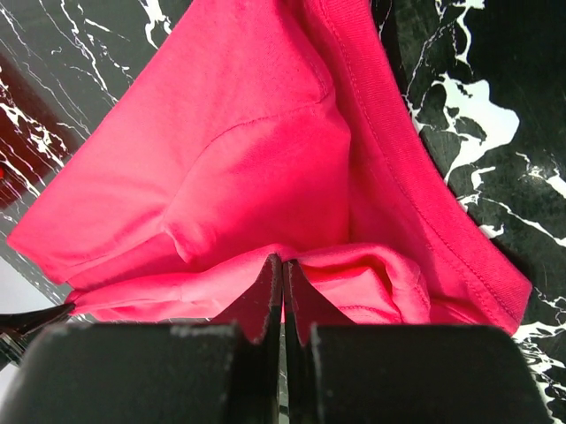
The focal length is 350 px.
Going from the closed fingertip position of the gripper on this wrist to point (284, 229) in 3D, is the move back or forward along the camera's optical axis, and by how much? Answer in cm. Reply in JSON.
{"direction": "forward", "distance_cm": 8.1}

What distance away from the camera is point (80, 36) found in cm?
21.1

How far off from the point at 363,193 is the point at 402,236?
34 mm

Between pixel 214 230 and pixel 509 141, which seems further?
pixel 214 230

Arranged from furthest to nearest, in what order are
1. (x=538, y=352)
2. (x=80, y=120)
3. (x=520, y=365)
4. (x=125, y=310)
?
(x=125, y=310), (x=80, y=120), (x=538, y=352), (x=520, y=365)

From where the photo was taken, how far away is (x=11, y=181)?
1.333 ft

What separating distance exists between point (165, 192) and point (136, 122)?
0.189 ft

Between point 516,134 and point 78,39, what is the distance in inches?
9.75

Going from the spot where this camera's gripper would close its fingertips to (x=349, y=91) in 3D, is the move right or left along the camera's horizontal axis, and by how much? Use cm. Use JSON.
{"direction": "right", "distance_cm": 3.0}

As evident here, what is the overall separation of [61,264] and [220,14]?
1.589ft

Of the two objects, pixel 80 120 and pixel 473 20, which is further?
pixel 80 120

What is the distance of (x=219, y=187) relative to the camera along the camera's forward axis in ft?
0.746

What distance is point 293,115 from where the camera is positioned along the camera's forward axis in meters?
0.157

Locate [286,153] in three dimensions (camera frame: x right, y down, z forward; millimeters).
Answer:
(0, -33, 182)

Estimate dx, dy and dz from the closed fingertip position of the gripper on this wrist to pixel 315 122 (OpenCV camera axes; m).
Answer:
(0.015, -0.062, 0.007)

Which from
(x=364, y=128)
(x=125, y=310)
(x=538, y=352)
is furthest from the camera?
(x=125, y=310)

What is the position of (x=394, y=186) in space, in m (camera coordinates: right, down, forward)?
(0.055, -0.015, 0.177)

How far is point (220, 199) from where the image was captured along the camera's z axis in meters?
0.235

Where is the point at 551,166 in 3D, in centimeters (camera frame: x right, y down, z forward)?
(11.0, -2.0, 14.2)

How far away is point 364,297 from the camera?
205 millimetres

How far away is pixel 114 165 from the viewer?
274 millimetres

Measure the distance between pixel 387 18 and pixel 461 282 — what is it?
0.475 ft

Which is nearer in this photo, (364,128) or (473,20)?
(473,20)

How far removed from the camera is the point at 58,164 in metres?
0.329

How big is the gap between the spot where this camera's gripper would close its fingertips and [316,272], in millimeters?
57

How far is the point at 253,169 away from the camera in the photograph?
20.2cm

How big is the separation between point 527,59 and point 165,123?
0.618 feet
